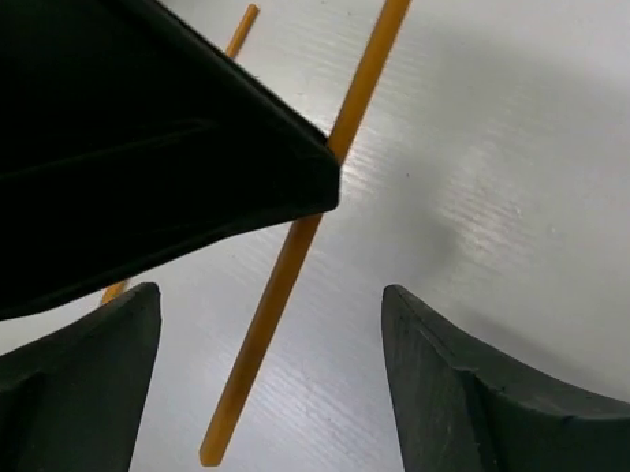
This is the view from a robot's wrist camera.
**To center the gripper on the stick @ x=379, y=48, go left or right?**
right

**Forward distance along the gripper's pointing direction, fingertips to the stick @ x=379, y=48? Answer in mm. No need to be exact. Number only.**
25

